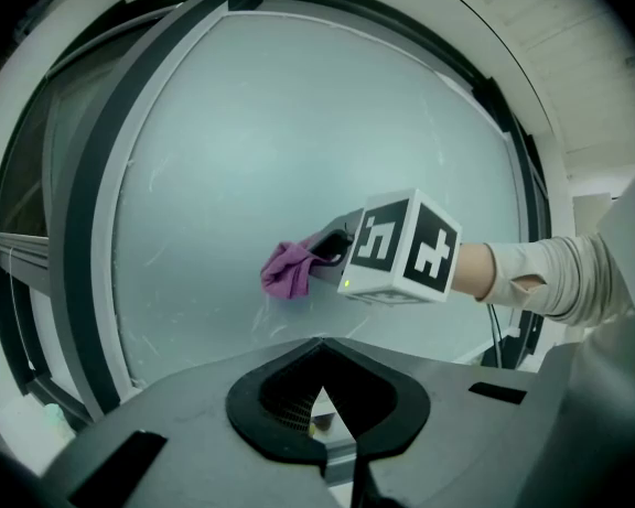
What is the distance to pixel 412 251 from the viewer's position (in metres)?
0.096

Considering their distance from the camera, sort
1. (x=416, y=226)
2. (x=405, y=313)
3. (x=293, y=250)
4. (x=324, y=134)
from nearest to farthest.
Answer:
(x=416, y=226) → (x=293, y=250) → (x=324, y=134) → (x=405, y=313)

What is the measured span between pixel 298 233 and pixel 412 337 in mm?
390

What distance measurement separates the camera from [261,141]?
27.7 centimetres

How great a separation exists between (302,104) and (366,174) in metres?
0.213

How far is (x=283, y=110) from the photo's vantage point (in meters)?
0.285

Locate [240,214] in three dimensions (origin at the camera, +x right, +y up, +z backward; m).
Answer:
(-0.134, 0.070, -0.274)

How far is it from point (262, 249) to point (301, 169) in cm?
16.8

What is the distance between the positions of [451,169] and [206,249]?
26.44 inches

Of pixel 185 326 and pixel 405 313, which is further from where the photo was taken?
pixel 405 313

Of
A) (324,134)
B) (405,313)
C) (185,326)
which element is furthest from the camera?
(405,313)

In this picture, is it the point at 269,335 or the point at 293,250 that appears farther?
the point at 269,335

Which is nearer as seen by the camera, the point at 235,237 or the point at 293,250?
the point at 293,250

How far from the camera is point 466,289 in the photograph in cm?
13.7

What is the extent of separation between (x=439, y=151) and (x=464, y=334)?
24.34 inches

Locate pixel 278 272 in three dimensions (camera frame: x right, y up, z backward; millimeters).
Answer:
(-56, -27, -233)

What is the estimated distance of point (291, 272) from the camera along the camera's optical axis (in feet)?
0.754

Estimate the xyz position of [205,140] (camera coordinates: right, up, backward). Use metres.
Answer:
(-0.216, 0.222, -0.251)

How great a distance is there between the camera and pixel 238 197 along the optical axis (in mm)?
272

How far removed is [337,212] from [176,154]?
1.116 feet

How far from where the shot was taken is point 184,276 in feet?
0.823

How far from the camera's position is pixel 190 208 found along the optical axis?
0.824 ft

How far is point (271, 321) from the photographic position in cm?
28.9
